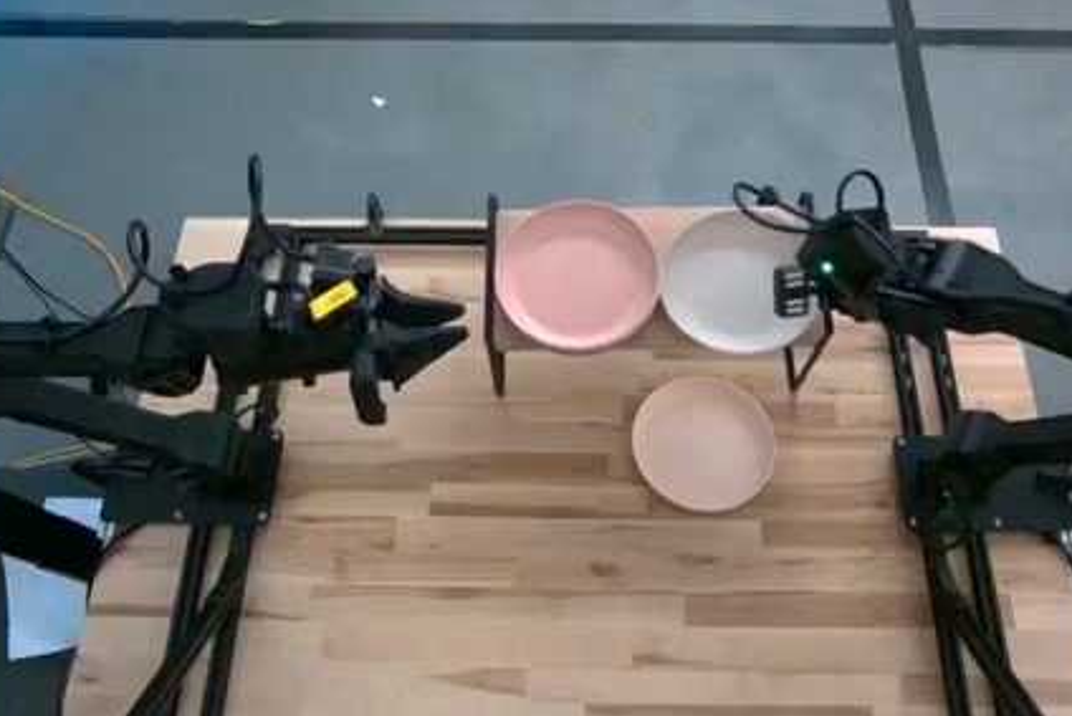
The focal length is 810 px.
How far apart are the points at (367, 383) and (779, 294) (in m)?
0.472
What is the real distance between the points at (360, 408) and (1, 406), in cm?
39.6
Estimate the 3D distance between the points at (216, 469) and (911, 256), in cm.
76.4
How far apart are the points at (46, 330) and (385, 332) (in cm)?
29.4
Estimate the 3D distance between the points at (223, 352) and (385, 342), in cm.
12.4
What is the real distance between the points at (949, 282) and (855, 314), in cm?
14.2
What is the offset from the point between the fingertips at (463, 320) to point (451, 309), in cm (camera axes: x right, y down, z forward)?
-1.2, -1.0, 0.8
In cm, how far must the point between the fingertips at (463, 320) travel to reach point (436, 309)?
2.8
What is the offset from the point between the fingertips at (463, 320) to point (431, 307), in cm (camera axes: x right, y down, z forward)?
-3.0, -1.2, 0.5
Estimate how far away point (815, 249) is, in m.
0.772
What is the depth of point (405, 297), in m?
0.723
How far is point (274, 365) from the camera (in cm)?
67.4
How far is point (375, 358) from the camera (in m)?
0.635
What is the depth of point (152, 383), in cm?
66.5
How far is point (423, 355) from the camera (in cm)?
69.7
